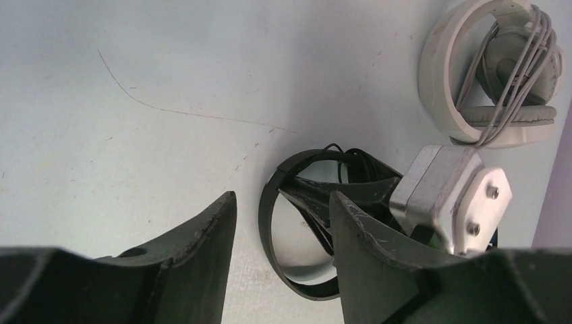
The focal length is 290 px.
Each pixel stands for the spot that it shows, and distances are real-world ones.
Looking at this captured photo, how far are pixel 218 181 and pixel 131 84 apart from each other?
9.7cm

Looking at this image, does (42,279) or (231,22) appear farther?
(231,22)

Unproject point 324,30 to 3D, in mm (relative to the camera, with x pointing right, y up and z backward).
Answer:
(35, 127, -276)

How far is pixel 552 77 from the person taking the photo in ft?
1.14

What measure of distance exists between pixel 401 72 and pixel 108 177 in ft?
1.04

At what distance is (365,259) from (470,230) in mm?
63

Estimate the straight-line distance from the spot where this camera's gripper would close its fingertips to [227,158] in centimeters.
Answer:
11.0

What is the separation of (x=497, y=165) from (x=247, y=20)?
507 mm

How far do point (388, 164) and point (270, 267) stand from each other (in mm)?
188

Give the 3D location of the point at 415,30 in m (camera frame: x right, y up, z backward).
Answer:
(0.151, 0.158, -0.343)

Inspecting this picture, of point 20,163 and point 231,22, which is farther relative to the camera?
point 231,22

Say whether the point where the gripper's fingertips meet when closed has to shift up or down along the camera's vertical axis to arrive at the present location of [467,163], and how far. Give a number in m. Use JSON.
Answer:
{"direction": "up", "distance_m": 0.018}

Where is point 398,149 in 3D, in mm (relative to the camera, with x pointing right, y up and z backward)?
(139, 16, -362)

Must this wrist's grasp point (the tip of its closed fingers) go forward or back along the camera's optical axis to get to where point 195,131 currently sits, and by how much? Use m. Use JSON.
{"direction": "forward", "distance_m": 0.079}

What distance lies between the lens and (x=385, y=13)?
31.4 cm

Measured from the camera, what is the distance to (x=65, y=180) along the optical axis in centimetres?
18.9

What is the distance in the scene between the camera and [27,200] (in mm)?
180

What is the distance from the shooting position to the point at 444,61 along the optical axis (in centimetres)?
31.7

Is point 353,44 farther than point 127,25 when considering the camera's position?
Yes

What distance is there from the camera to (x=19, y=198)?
0.585 ft

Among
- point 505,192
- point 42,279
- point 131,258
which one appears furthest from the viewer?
point 505,192

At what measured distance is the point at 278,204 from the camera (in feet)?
0.92

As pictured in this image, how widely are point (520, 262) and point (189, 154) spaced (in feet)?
0.73

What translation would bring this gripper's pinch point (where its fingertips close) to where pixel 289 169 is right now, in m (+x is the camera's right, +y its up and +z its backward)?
(0.004, 0.012, -0.113)

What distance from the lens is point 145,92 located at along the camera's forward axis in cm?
20.5

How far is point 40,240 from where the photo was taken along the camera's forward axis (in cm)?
18.7

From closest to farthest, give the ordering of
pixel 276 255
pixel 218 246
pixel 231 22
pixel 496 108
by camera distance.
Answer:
pixel 218 246, pixel 231 22, pixel 276 255, pixel 496 108
